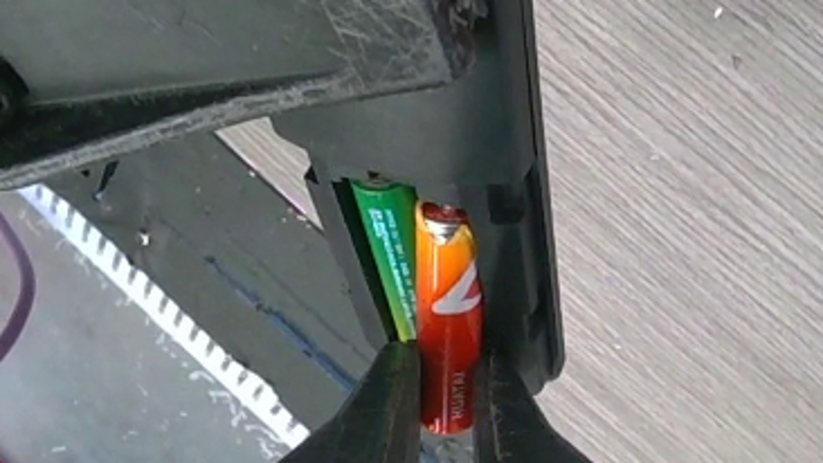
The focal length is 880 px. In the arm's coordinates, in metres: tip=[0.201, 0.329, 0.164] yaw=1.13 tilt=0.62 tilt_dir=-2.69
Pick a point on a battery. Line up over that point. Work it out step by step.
Battery: at (448, 282)
Where the gripper would land: (694, 107)
Error right in the picture ≈ 0.005 m (as if seen from straight overhead; perspective puts the point's pixel left of the landing spot)
Error up in the picture ≈ 0.021 m (as if seen from straight overhead; perspective puts the point's pixel below the landing spot)
Picture right, in the arm's axes = (cos(yaw), sin(yaw)) = (cos(1.13), sin(1.13)) = (0.427, 0.904)
Picture up, in the arm's axes = (-sin(yaw), cos(yaw)) = (-0.904, 0.427)
Move = error right × picture right + error up × picture up = 0.005 × (0.427, 0.904) + 0.021 × (-0.904, 0.427) = (-0.017, 0.013) m
Target = tip + move = (0.201, 0.329) + (-0.017, 0.013) = (0.184, 0.342) m
Length of the move = √((-0.017)² + 0.013²) = 0.021 m
Lined up before the move (within 0.02 m)? 0.021 ≥ 0.02, so no
